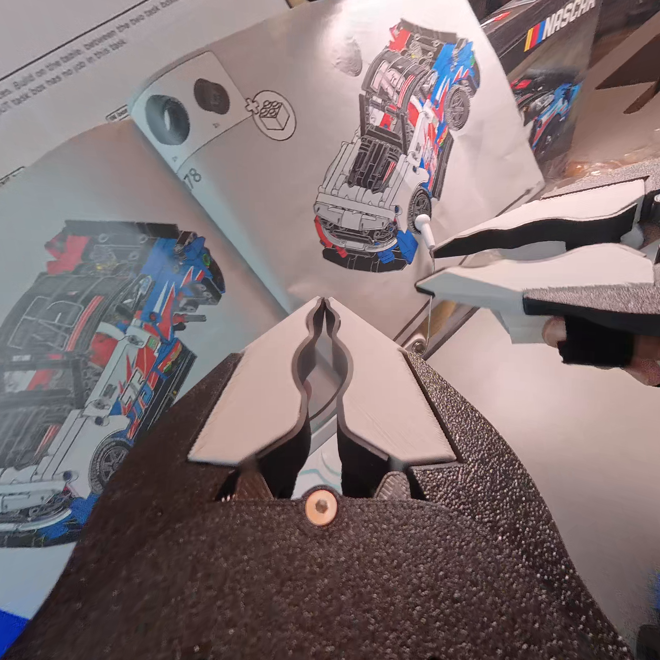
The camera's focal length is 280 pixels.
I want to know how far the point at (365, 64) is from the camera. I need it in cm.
Estimated at 17 centimeters.
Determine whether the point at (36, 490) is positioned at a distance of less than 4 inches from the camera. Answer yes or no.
no
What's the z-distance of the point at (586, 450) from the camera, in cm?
Roughly 25 centimeters from the viewpoint.
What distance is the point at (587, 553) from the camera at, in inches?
8 inches from the camera.
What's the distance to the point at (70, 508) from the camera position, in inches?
That's 6 inches.
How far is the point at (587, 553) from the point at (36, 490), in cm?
~37 centimeters
